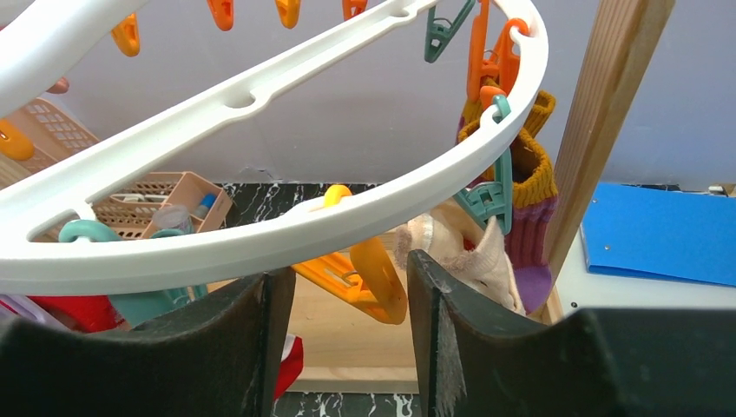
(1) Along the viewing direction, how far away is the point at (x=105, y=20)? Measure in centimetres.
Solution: 15.5cm
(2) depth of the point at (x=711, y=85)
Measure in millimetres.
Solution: 485mm
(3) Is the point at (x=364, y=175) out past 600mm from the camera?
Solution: yes
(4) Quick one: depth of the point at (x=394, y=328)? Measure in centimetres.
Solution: 53.6cm
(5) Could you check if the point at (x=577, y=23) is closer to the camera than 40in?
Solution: yes
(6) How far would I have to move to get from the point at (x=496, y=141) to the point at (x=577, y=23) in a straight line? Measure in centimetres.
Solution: 45.9cm
